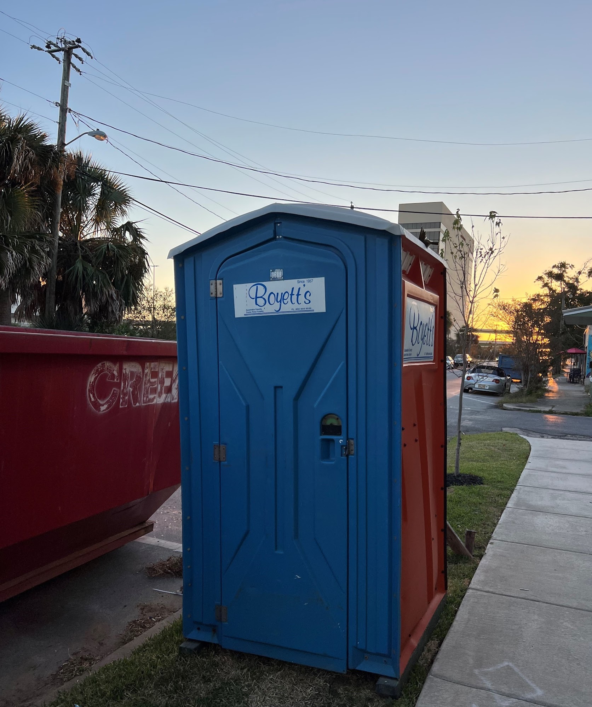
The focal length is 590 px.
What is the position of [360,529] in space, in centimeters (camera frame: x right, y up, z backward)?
(32, -86, -288)

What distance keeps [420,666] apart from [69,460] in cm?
246

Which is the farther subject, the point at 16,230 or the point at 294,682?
the point at 16,230

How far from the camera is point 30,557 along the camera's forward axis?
12.1 feet

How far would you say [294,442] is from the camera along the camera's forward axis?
9.78ft

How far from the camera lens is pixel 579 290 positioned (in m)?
46.4

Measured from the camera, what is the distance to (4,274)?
12.2 m

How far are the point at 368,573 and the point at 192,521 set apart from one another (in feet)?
3.38

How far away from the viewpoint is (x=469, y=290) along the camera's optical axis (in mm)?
8305

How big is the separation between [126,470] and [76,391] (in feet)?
2.75

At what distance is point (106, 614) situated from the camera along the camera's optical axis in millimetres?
4043

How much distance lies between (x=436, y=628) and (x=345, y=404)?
1779mm

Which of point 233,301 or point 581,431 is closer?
point 233,301

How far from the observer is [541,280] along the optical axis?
48844mm

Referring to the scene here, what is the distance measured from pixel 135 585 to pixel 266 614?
189 cm

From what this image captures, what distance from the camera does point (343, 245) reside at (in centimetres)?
286

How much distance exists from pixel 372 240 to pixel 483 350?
1971 cm

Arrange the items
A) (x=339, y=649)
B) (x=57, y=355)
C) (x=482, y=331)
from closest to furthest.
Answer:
(x=339, y=649) < (x=57, y=355) < (x=482, y=331)

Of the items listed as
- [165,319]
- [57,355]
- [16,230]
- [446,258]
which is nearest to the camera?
[57,355]

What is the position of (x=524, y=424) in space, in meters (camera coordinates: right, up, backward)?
(5.89, -1.83, -15.12)

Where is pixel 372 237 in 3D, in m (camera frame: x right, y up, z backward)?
(0.37, 0.56, -2.82)

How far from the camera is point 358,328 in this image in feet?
9.31
